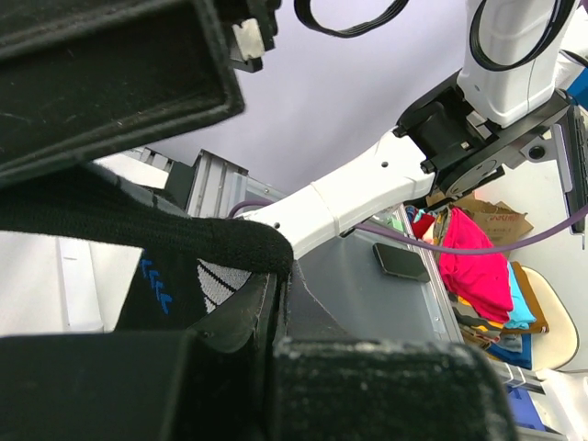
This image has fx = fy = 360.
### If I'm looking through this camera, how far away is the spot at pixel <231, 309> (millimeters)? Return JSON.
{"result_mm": 91}

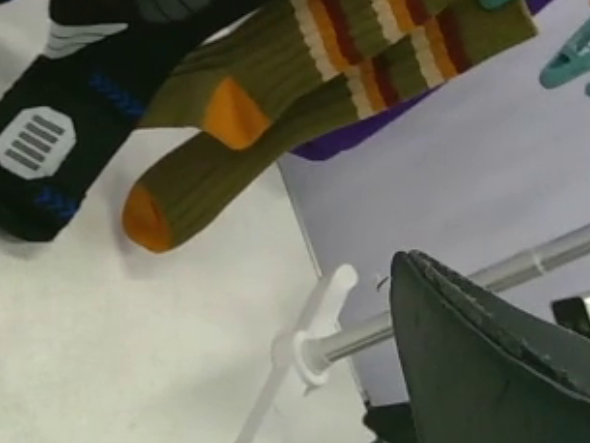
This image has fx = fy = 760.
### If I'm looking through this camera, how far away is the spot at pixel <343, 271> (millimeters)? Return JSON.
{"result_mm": 887}

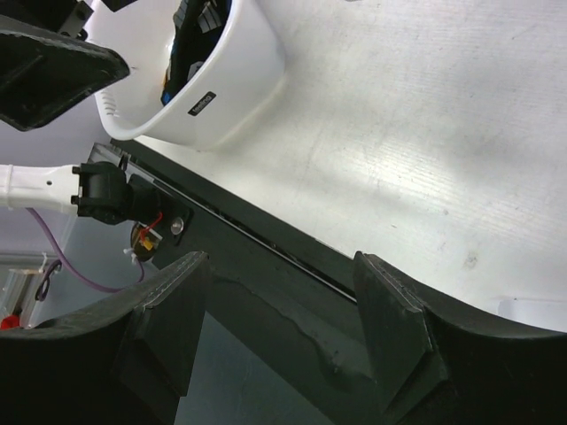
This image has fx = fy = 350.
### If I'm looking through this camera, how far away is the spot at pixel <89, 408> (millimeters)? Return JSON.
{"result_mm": 63}

